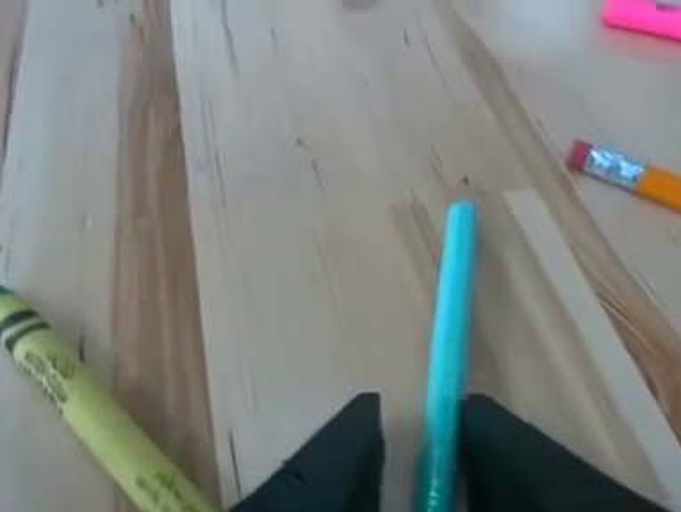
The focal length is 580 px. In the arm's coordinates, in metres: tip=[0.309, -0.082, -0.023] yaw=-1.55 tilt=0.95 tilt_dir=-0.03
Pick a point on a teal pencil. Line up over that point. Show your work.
Teal pencil: pixel (444, 339)
Where the gripper would land: (427, 427)
Gap right in the image ≈ 0.004 m
Gap up in the image ≈ 0.016 m
Image right, in the arm's axes = (cos(yaw), sin(yaw)) = (cos(-1.55), sin(-1.55)) = (0.021, -1.000)
Image up, in the arm's axes = (-sin(yaw), cos(yaw)) = (1.000, 0.021)
Move = gap right × image right + gap up × image up = 0.004 × (0.021, -1.000) + 0.016 × (1.000, 0.021) = (0.016, -0.004) m
Goal = tip + move = (0.309, -0.082) + (0.016, -0.004) = (0.325, -0.086) m
Length of the move = √(0.016² + (-0.004)²) = 0.016 m
Already lined up (within 0.02 m)? 0.016 < 0.02, so yes
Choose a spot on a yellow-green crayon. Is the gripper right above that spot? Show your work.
Yellow-green crayon: pixel (82, 396)
Where the gripper would land: (427, 427)
Gap right in the image ≈ -0.063 m
Gap up in the image ≈ 0.002 m
Image right, in the arm's axes = (cos(yaw), sin(yaw)) = (cos(-1.55), sin(-1.55)) = (0.021, -1.000)
Image up, in the arm's axes = (-sin(yaw), cos(yaw)) = (1.000, 0.021)
Move = gap right × image right + gap up × image up = -0.063 × (0.021, -1.000) + 0.002 × (1.000, 0.021) = (0.001, 0.063) m
Goal = tip + move = (0.309, -0.082) + (0.001, 0.063) = (0.310, -0.019) m
Length of the move = √(0.001² + 0.063²) = 0.063 m
Lined up (within 0.02 m)? 0.063 ≥ 0.02, so no
